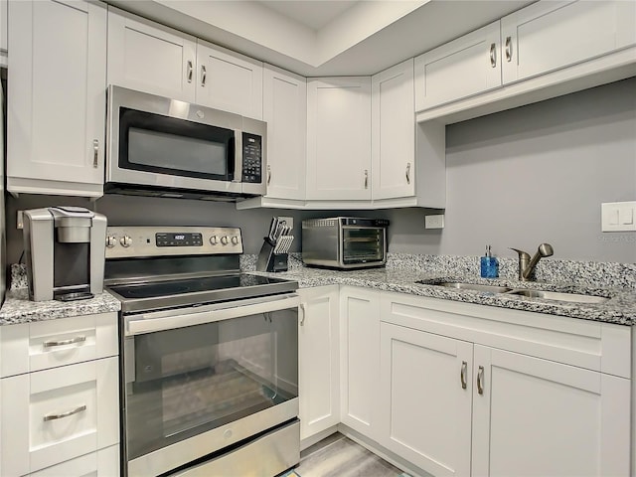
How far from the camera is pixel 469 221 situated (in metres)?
2.07

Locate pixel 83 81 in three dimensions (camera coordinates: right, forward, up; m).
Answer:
(-0.98, 1.47, 0.66)

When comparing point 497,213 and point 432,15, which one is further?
point 497,213

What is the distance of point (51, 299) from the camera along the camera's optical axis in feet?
4.07

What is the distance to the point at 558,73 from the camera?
148 centimetres

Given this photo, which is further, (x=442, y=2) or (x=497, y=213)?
(x=497, y=213)

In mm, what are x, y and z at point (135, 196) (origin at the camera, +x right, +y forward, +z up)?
(-950, 1832, 220)

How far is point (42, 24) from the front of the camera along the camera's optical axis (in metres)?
1.38

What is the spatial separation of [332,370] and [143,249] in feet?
3.84

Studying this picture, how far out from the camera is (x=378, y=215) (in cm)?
263

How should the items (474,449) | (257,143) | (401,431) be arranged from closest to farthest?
(474,449)
(401,431)
(257,143)

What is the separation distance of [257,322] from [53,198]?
1.09 m

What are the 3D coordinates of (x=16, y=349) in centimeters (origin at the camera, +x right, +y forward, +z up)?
(-92, 107, -34)

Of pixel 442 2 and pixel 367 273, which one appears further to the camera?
pixel 367 273

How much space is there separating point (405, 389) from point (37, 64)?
205 centimetres

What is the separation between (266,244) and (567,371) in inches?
61.7

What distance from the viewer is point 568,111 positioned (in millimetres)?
1689

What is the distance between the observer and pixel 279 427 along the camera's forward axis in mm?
1678

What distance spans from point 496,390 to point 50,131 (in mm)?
2000

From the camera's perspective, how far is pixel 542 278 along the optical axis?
174cm

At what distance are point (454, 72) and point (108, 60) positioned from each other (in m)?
1.64

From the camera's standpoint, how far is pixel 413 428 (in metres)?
1.59

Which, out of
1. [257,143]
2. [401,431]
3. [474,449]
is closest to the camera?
[474,449]
